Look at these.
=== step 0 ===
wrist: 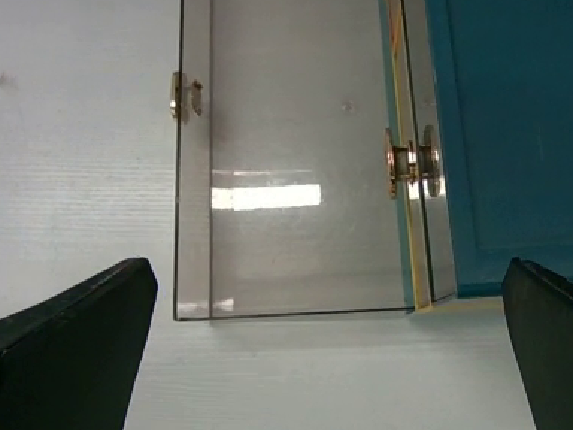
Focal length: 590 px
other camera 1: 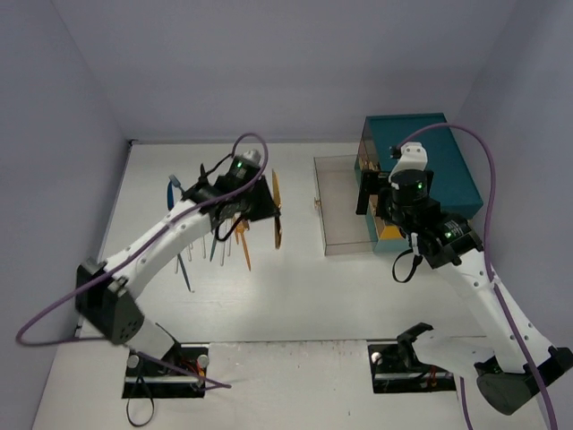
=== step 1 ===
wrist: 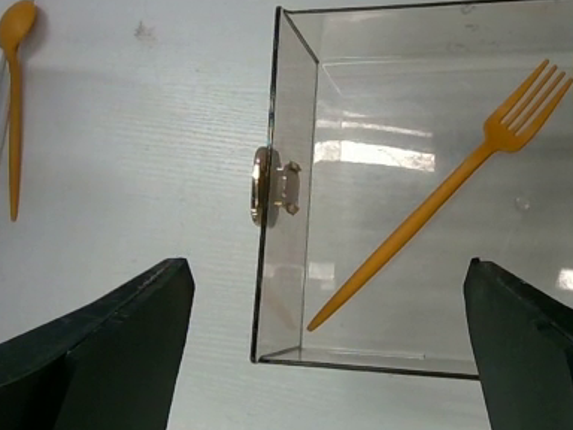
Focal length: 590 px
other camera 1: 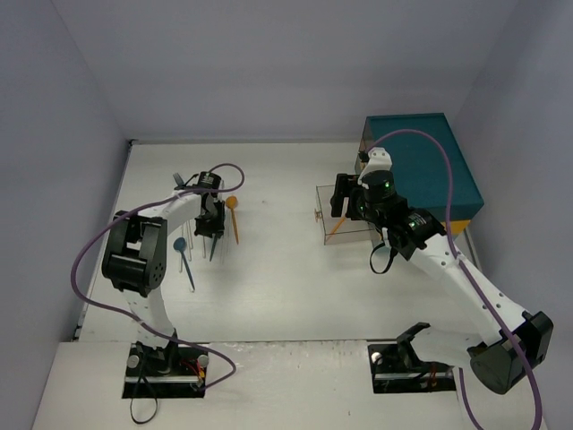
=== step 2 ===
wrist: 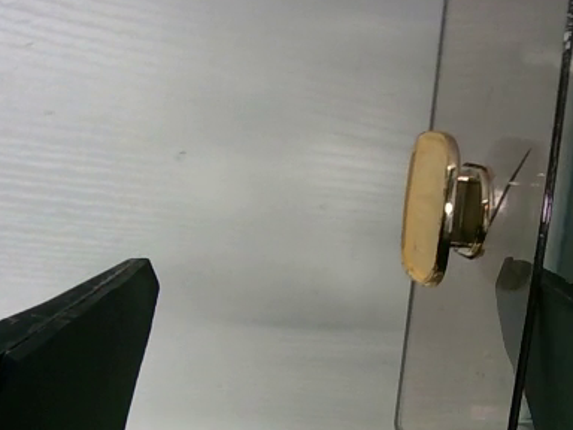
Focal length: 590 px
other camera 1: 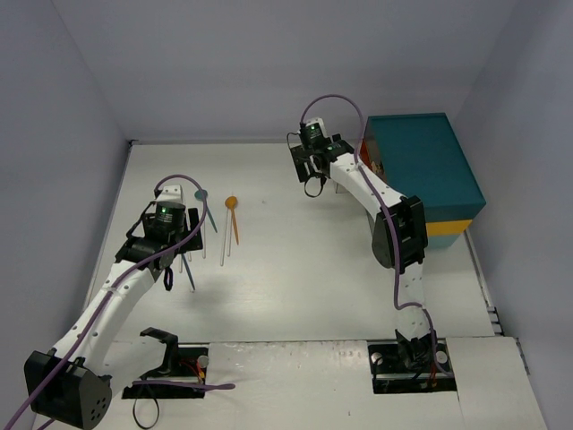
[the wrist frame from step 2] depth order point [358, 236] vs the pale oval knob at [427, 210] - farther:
point [358, 236]
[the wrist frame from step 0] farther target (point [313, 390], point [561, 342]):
point [313, 390]
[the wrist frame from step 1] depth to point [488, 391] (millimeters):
126
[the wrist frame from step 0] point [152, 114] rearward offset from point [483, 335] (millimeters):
63
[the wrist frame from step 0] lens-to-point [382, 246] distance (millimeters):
431
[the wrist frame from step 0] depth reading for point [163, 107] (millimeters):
474
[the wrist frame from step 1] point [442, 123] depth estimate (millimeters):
380
